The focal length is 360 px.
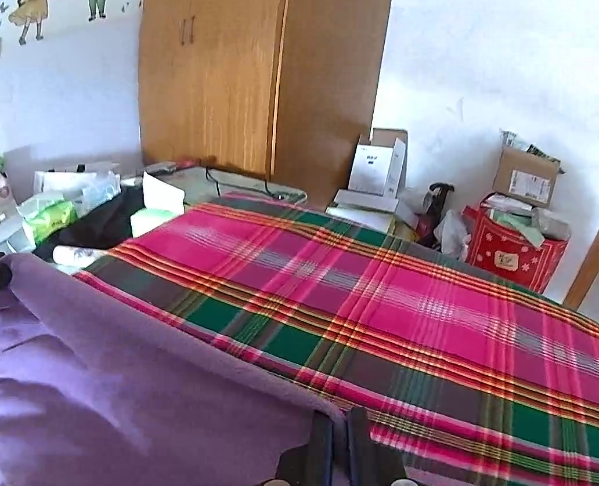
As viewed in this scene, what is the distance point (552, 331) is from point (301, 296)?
27.3 cm

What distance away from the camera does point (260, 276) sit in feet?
1.172

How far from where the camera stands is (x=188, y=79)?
44.73 inches

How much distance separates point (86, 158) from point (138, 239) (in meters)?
1.250

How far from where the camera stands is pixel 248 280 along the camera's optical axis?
0.350 m

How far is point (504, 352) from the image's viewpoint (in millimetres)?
276

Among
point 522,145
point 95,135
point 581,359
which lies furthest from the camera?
point 95,135

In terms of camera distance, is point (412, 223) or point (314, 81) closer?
point (314, 81)

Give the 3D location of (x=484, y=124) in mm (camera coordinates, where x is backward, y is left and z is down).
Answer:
(-1097, -627, -454)

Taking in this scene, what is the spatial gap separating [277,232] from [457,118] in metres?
1.040

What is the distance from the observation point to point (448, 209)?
4.220 ft

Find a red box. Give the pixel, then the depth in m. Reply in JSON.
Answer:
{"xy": [511, 255], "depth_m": 0.917}

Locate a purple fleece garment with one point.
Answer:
(112, 439)

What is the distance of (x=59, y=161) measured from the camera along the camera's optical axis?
1234 millimetres

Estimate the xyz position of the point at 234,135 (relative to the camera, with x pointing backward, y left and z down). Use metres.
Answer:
(-1.086, 0.207, -0.345)

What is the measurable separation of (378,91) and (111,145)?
1.155 m

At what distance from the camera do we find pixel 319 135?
3.859 feet

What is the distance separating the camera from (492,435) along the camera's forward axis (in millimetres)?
200

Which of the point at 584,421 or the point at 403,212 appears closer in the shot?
the point at 584,421
